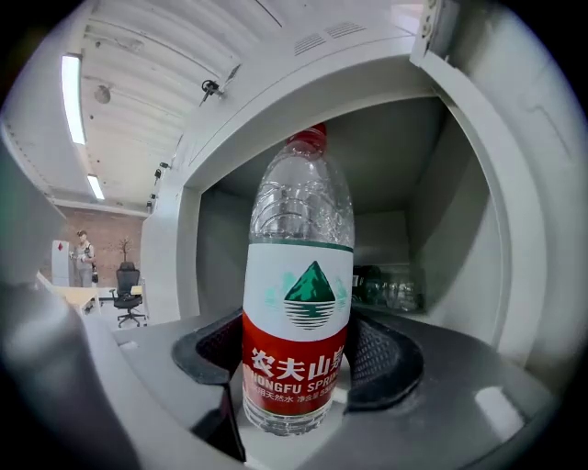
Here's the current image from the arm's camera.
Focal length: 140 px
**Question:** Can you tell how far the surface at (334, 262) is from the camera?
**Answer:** ~0.070 metres

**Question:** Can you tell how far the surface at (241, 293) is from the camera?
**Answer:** ~0.239 metres

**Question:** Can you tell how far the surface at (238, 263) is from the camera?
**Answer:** ~0.243 metres

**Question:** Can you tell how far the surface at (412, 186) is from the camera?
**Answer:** ~0.197 metres

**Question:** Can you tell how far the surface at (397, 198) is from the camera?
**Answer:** ~0.256 metres

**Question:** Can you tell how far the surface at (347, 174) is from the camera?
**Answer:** ~0.184 metres

